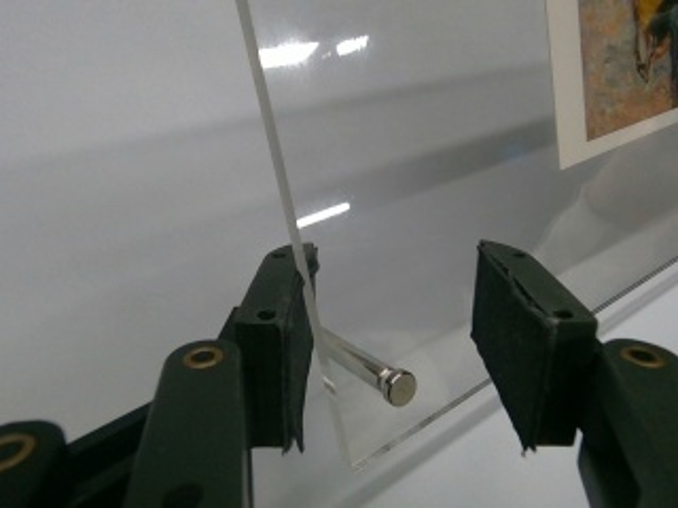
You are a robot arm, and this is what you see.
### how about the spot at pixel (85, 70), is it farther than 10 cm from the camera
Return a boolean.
true

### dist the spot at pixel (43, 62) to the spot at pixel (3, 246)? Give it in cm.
9.4 cm

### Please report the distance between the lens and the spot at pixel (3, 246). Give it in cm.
14.6 cm

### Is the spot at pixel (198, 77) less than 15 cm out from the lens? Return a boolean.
false

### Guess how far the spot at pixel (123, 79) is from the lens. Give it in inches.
7.9 in

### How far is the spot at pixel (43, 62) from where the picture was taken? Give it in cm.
19.4 cm

